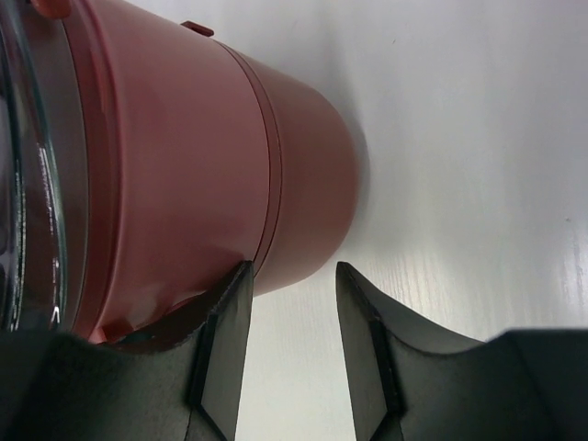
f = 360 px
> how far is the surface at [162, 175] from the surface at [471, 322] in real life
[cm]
17.4 cm
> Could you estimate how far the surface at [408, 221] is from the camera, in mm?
211 mm
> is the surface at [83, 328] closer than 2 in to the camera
no
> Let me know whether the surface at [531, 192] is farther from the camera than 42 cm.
no
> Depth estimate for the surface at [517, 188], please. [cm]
17.8 cm
